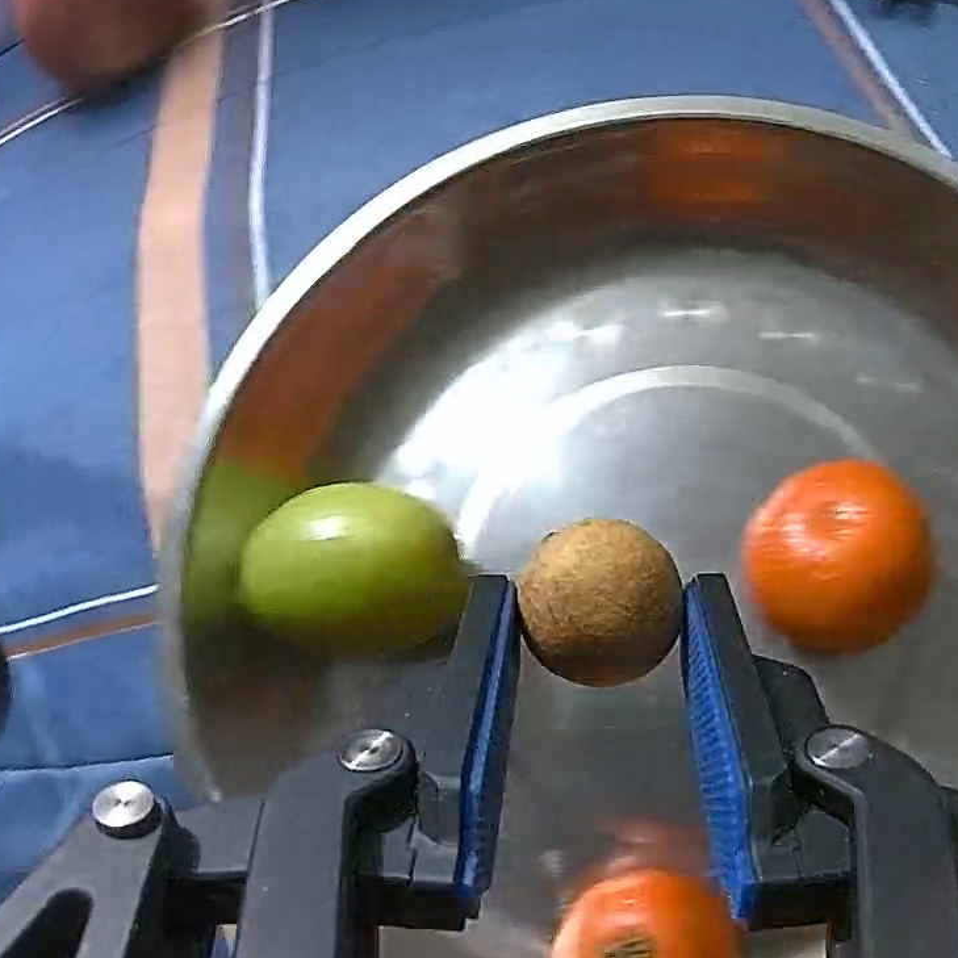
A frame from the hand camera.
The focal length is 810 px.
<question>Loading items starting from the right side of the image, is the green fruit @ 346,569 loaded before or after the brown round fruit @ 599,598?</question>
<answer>after</answer>
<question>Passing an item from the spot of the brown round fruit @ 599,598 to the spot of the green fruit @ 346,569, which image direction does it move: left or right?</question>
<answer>left</answer>
